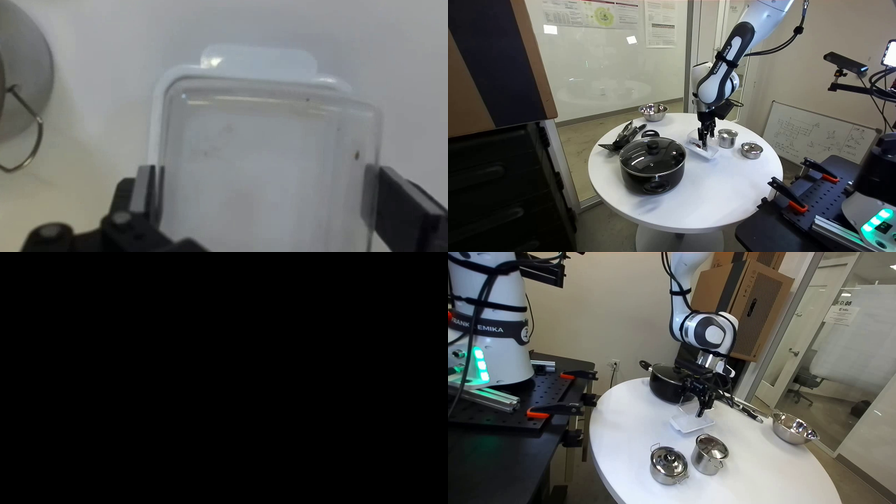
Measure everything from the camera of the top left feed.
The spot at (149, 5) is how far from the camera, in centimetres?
23.6cm.

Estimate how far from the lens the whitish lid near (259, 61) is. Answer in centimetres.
23.5cm.

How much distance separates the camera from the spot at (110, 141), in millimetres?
248mm.

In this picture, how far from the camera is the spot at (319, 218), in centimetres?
18.2cm.

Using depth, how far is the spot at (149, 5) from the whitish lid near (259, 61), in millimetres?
71mm.

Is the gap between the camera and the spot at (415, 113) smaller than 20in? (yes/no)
Yes.

